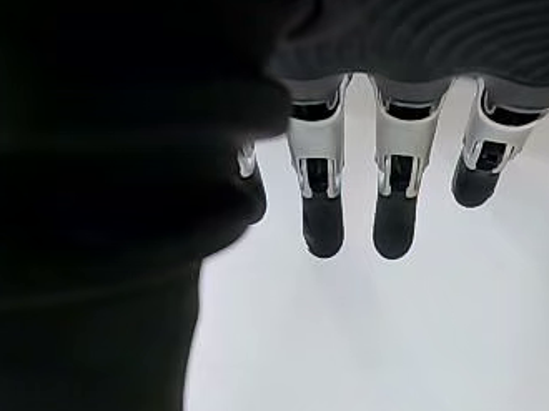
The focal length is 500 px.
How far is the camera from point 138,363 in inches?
2.25

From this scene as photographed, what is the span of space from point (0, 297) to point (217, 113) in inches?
1.03

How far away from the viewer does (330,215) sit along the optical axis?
169 mm

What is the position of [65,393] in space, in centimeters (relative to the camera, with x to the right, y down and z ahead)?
(-2.1, 1.9, 5.4)

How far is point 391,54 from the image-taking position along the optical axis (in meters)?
0.077

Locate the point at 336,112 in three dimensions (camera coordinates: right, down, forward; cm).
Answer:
(1.6, -2.4, 13.2)

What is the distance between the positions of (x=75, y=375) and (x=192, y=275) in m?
0.015

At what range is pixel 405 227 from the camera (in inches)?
6.74

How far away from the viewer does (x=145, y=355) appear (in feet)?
0.188

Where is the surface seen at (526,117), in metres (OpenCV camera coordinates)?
(0.055, -0.020, 0.106)

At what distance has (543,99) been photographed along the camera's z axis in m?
0.087

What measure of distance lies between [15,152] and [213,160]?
0.018m

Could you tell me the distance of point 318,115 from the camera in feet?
0.416

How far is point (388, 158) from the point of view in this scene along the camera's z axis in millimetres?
146

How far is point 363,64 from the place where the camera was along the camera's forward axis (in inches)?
3.19
